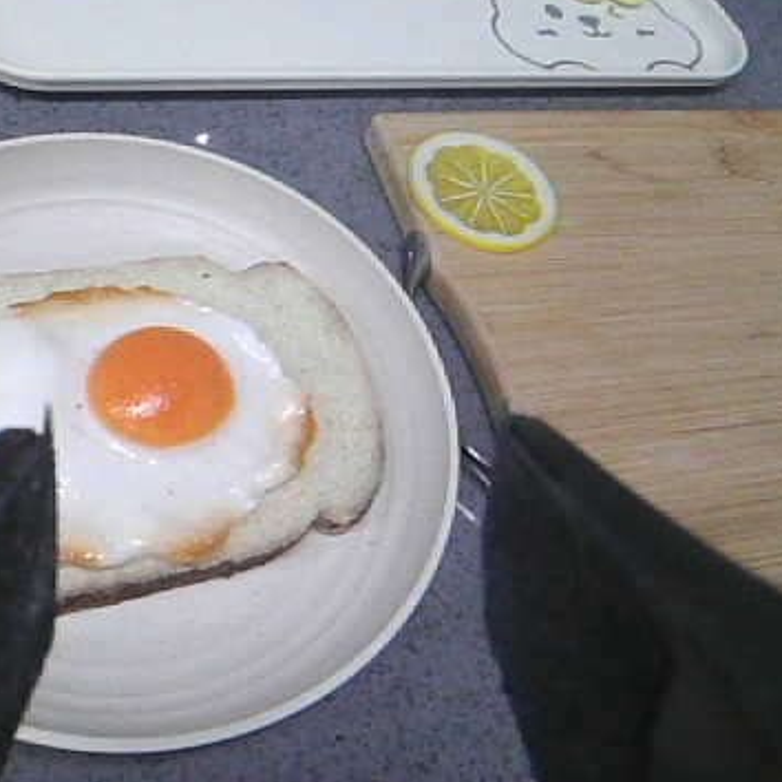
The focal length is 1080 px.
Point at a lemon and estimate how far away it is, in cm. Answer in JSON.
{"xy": [478, 188], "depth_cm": 40.9}
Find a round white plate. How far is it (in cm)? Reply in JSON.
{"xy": [228, 657], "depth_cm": 28.5}
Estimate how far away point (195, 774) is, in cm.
27.0
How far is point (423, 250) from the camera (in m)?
0.390
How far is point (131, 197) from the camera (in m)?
0.374
